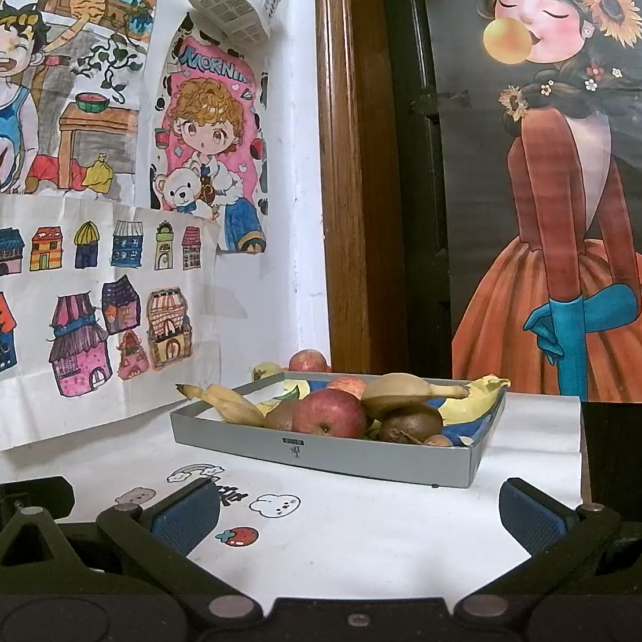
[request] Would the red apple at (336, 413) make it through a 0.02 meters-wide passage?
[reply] no
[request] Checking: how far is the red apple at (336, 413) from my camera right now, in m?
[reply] 0.391 meters, roughly.
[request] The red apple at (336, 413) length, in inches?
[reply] Around 2.6 inches long.
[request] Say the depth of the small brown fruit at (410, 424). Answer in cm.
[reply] I'd estimate 39.7 centimeters.
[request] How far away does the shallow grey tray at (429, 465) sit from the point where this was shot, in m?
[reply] I'd say 0.348 meters.
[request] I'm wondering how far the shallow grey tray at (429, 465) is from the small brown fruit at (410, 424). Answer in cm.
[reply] Somewhere around 5.9 centimeters.
